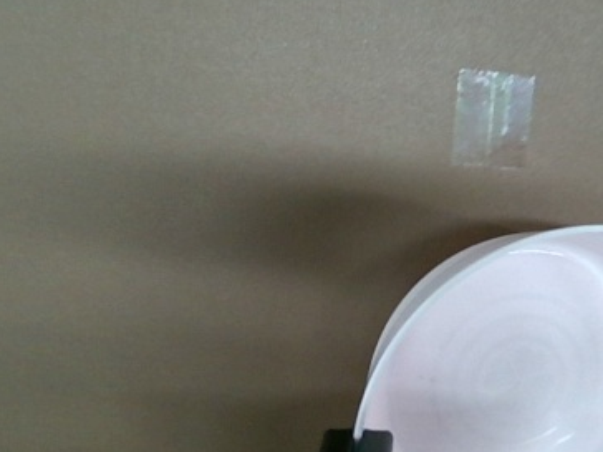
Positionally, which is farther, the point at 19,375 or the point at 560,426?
the point at 19,375

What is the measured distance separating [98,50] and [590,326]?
17.3 centimetres

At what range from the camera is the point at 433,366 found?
191 mm

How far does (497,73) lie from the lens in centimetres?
19.4

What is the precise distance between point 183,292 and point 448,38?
4.65 inches

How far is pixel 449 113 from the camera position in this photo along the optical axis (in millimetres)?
198

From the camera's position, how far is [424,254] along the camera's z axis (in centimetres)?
20.7

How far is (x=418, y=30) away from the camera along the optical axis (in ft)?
0.642

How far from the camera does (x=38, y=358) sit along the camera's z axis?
0.750ft

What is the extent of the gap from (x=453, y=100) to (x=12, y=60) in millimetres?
138

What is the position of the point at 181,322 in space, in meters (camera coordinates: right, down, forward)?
(-0.039, 0.032, 0.221)

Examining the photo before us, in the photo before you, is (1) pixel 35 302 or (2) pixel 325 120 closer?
(2) pixel 325 120

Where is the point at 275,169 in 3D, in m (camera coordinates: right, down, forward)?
(-0.008, -0.018, 0.209)

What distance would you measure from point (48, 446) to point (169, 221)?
9.0 centimetres

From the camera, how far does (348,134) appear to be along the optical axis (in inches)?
8.02

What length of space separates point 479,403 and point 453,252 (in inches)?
1.90

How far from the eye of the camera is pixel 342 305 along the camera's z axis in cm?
21.3

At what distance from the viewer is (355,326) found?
0.214 meters

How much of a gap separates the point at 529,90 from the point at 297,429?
0.137m

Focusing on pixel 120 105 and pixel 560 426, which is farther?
pixel 120 105

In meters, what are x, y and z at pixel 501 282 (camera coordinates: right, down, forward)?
(0.059, 0.017, 0.184)
